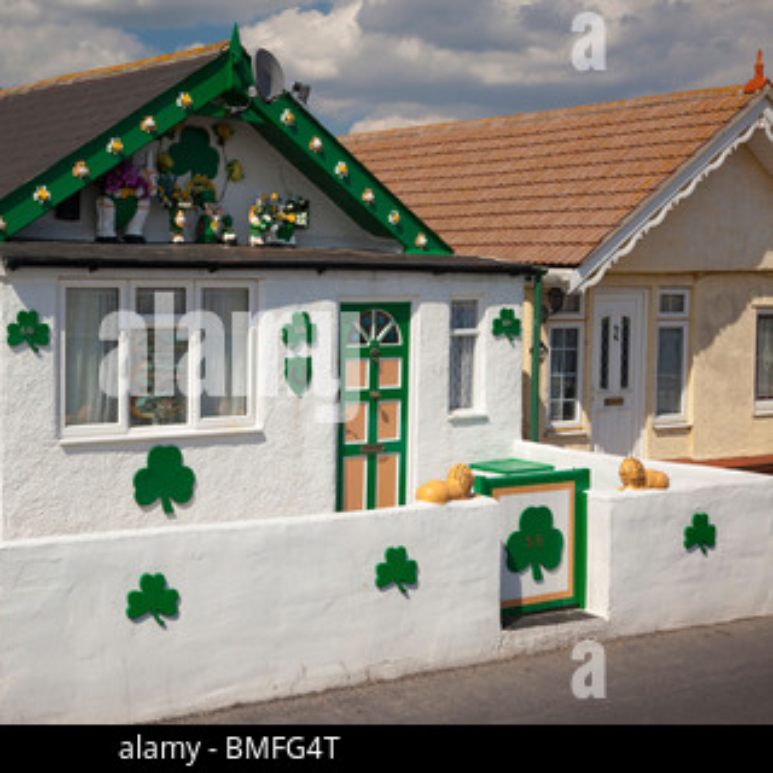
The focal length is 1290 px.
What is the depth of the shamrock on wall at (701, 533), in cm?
1128.1
